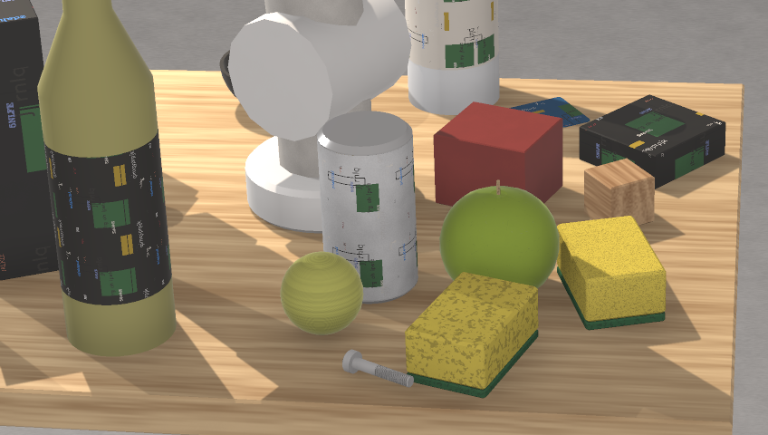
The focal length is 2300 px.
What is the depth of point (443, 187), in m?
1.74
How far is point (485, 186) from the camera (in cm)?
171.7
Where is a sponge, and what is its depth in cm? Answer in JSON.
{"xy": [472, 334], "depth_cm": 149.2}
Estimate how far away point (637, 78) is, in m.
3.47
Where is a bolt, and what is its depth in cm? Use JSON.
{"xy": [358, 363], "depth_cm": 152.2}
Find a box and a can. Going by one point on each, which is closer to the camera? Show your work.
Box: at (654, 139), depth ≈ 176.5 cm
Can: at (370, 199), depth ≈ 157.1 cm
Depths: 157.1 < 176.5
Closer to the camera: can
